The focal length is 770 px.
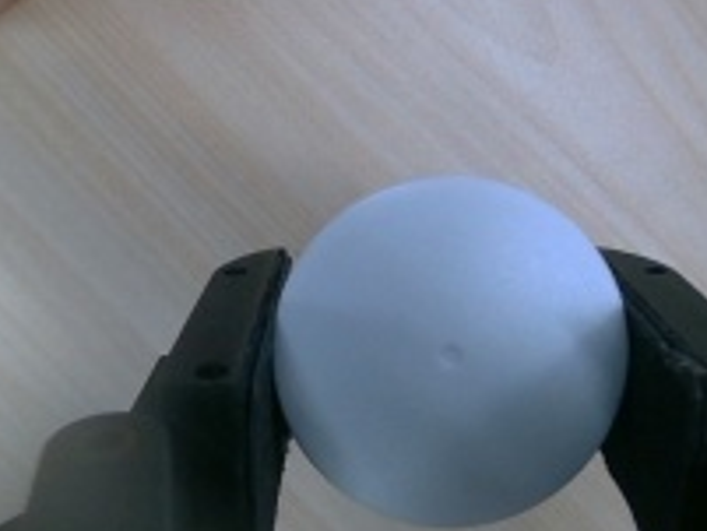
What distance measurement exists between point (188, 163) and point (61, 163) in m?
0.034

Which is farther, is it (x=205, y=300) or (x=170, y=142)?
(x=170, y=142)

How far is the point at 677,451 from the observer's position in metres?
0.075

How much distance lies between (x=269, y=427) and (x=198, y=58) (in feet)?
0.452

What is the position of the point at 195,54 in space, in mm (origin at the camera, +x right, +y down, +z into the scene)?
(-41, -55, 198)

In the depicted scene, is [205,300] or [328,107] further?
[328,107]

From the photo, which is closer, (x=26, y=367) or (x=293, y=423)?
(x=293, y=423)

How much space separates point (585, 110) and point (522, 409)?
13.3 centimetres

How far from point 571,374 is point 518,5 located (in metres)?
0.135

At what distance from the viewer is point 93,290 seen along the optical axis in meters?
0.208

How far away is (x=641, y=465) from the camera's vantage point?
0.273ft

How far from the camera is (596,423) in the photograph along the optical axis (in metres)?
0.085

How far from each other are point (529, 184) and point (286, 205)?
6.4 cm

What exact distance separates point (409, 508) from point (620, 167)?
0.141 metres

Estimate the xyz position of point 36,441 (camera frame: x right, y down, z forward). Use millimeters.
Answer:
(-89, 49, 216)

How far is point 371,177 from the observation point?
0.661 ft

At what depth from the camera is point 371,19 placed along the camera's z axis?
0.640 ft

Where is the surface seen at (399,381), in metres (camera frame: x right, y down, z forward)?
(0.005, 0.013, 0.085)

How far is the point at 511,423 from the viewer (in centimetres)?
8.4

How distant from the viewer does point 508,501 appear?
0.084 meters

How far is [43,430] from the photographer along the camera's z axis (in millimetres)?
215
